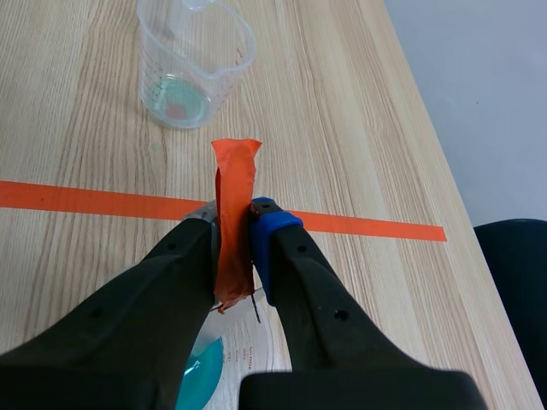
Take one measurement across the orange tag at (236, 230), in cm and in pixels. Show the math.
Actual size ≈ 5.9 cm
Edges: (236, 140), (236, 302)
Size in the image = 302 − 140 = 162 px
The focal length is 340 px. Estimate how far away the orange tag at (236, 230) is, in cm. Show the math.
Depth = focal length × actual size / size in the image = 340 × 5.9 / 162 = 12.4 cm
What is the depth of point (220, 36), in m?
0.300
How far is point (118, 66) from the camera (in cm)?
31.3
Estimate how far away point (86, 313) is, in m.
0.064
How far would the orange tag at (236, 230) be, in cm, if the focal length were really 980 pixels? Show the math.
Depth = focal length × actual size / size in the image = 980 × 5.9 / 162 = 35.7 cm
